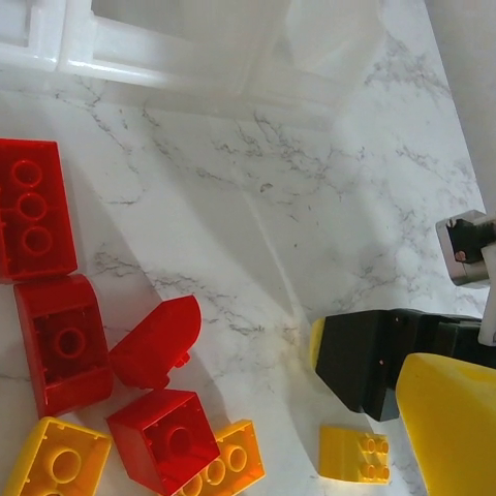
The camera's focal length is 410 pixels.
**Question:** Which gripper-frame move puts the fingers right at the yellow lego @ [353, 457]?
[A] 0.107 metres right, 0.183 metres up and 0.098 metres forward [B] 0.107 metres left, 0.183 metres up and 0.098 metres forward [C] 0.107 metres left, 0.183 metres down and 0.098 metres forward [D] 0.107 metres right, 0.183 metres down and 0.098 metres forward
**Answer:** [D]

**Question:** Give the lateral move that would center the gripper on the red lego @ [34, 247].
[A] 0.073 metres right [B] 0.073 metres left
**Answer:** [B]

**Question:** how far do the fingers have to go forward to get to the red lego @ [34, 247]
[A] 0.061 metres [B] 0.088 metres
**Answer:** [B]

